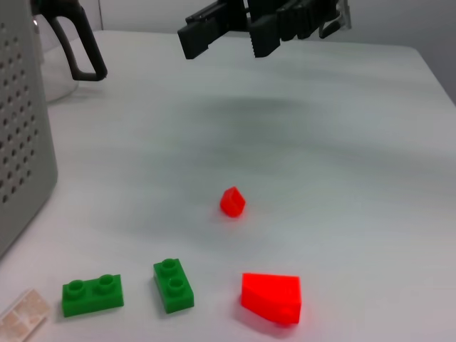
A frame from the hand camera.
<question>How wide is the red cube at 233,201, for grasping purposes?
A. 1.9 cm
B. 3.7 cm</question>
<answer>A. 1.9 cm</answer>
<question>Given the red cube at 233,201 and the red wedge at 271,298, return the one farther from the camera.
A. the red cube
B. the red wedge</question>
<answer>A. the red cube</answer>
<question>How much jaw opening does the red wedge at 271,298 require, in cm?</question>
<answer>2.4 cm</answer>
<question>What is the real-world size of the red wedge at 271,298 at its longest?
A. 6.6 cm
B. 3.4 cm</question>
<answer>B. 3.4 cm</answer>
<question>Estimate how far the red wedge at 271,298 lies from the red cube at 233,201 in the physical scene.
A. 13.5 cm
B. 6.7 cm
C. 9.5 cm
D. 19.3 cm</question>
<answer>C. 9.5 cm</answer>
